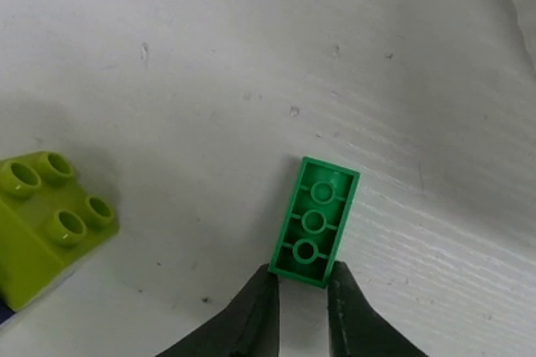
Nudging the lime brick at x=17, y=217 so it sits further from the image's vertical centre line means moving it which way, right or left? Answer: left
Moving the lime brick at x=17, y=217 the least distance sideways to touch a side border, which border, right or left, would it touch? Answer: left
